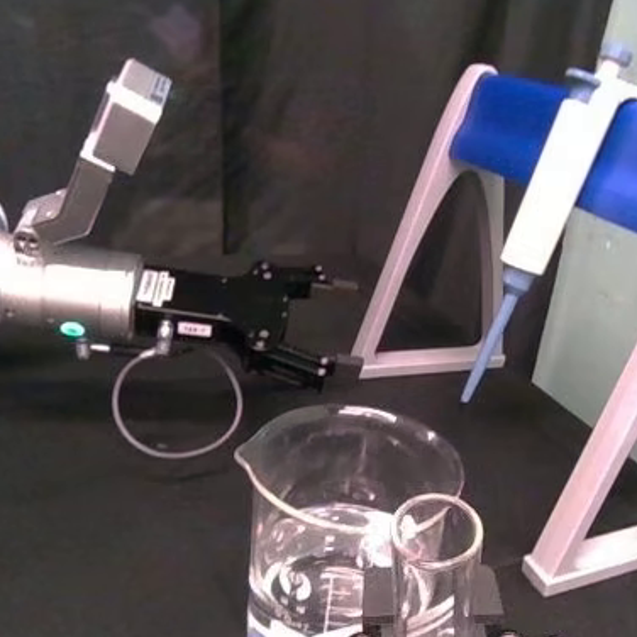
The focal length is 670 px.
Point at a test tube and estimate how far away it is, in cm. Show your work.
Position in the image: (434, 631)
Edges: (397, 609), (471, 609)
Span in pixels = 471 − 397 = 74 px
True span ≈ 1.5 cm
Distance from the camera = focal length × true span / span in pixels = 670 × 1.5 / 74 = 13.6 cm
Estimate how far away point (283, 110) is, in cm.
81.5
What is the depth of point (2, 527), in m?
0.386
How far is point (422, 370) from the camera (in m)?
0.636
